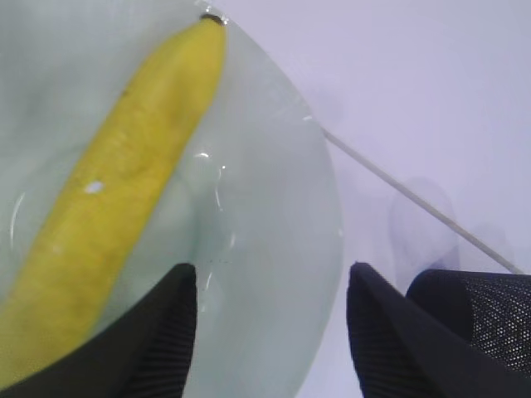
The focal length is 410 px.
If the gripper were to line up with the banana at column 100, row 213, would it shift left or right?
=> left
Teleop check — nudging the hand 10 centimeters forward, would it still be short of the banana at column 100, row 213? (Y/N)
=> N
